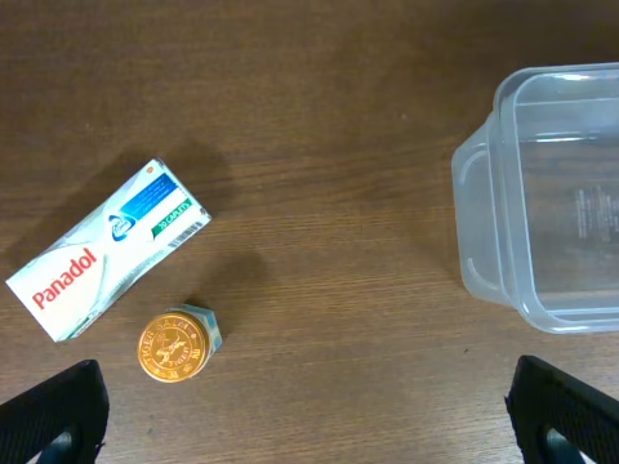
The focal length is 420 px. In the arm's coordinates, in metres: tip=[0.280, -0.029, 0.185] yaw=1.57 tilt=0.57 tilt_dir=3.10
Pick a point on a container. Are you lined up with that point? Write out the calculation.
Container: at (589, 206)
Spot straight below the gripper: (302, 314)
Error right in the image ≈ 0.211 m
Error up in the image ≈ 0.080 m
Image right, in the arm's axes = (cos(yaw), sin(yaw)) = (cos(1.57), sin(1.57)) = (0.001, 1.000)
Image up, in the arm's axes = (-sin(yaw), cos(yaw)) = (-1.000, 0.001)
Move = error right × image right + error up × image up = 0.211 × (0.001, 1.000) + 0.080 × (-1.000, 0.001) = (-0.080, 0.211) m
New position = tip + move = (0.280, -0.029) + (-0.080, 0.211) = (0.200, 0.182) m
Length of the move = √((-0.080)² + 0.211²) = 0.226 m
Lined up (within 0.02 m)? 0.226 ≥ 0.02, so no
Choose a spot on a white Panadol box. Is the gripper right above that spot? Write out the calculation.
White Panadol box: at (71, 282)
Spot straight below the gripper: (302, 314)
Error right in the image ≈ -0.142 m
Error up in the image ≈ 0.019 m
Image right, in the arm's axes = (cos(yaw), sin(yaw)) = (cos(1.57), sin(1.57)) = (0.001, 1.000)
Image up, in the arm's axes = (-sin(yaw), cos(yaw)) = (-1.000, 0.001)
Move = error right × image right + error up × image up = -0.142 × (0.001, 1.000) + 0.019 × (-1.000, 0.001) = (-0.019, -0.142) m
New position = tip + move = (0.280, -0.029) + (-0.019, -0.142) = (0.261, -0.171) m
Length of the move = √((-0.019)² + (-0.142)²) = 0.143 m
Lined up (within 0.02 m)? 0.143 ≥ 0.02, so no
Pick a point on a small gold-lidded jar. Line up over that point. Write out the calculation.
Small gold-lidded jar: at (179, 340)
Spot straight below the gripper: (302, 314)
Error right in the image ≈ -0.069 m
Error up in the image ≈ -0.012 m
Image right, in the arm's axes = (cos(yaw), sin(yaw)) = (cos(1.57), sin(1.57)) = (0.001, 1.000)
Image up, in the arm's axes = (-sin(yaw), cos(yaw)) = (-1.000, 0.001)
Move = error right × image right + error up × image up = -0.069 × (0.001, 1.000) + (-0.012) × (-1.000, 0.001) = (0.012, -0.069) m
New position = tip + move = (0.280, -0.029) + (0.012, -0.069) = (0.292, -0.098) m
Length of the move = √(0.012² + (-0.069)²) = 0.070 m
Lined up to begin with (within 0.02 m)? 0.070 ≥ 0.02, so no
